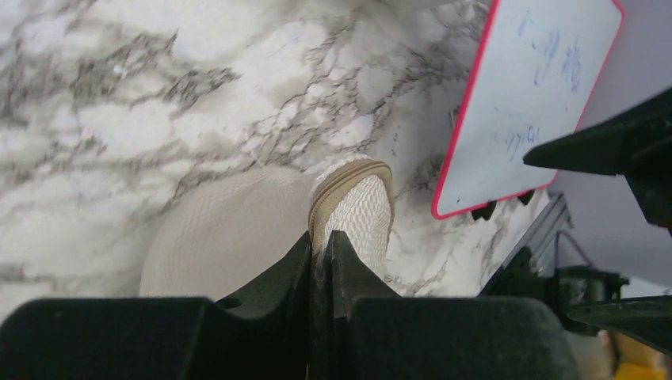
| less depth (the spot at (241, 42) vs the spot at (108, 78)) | The spot at (108, 78). |
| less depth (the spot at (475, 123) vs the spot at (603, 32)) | The spot at (475, 123). |
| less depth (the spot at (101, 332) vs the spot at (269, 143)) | The spot at (101, 332). |
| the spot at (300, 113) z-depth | 339 millimetres. |
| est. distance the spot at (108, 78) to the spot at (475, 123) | 331 millimetres. |
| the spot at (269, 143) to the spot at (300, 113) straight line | 49 millimetres. |
